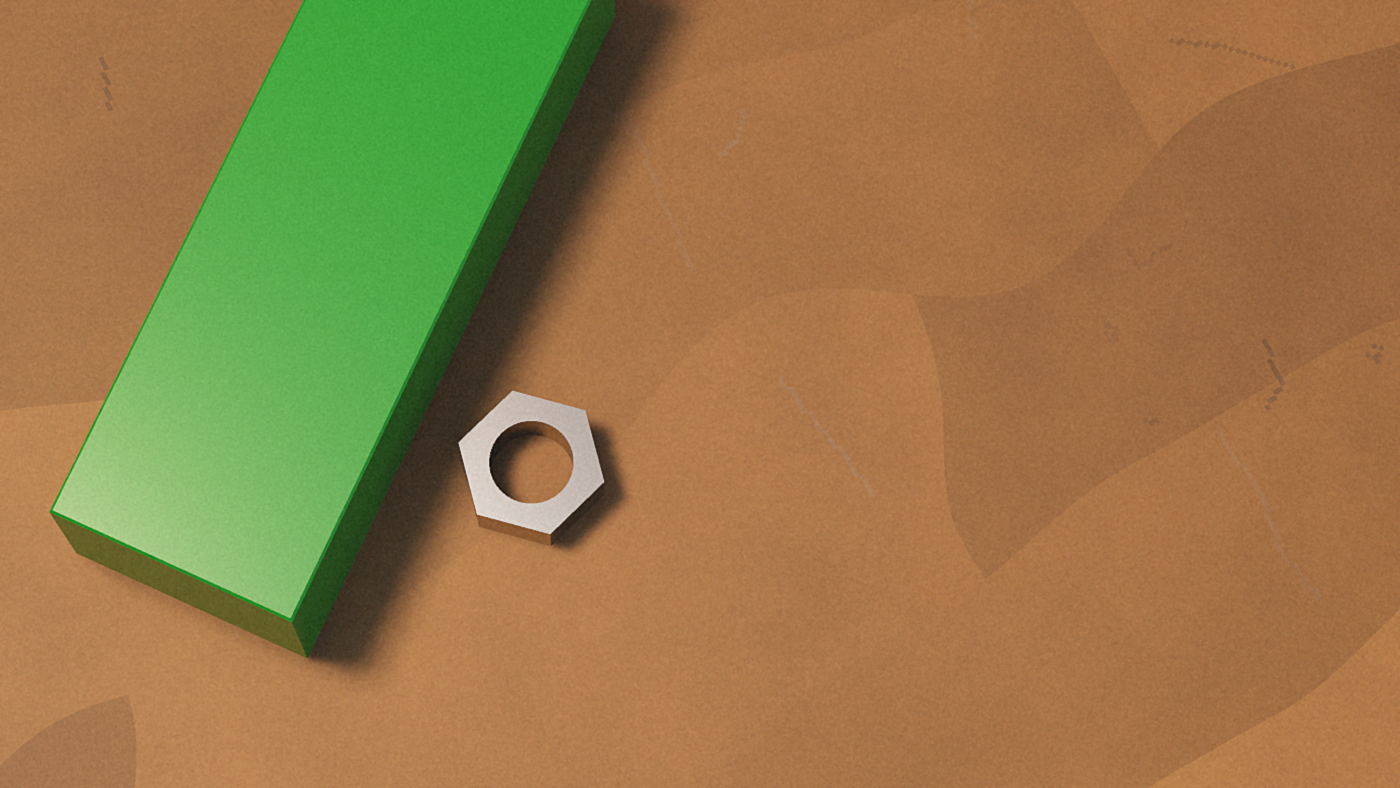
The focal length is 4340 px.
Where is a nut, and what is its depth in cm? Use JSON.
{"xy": [524, 422], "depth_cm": 63.9}
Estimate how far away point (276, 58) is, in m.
0.625
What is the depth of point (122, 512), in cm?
61.0
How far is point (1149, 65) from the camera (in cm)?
66.3
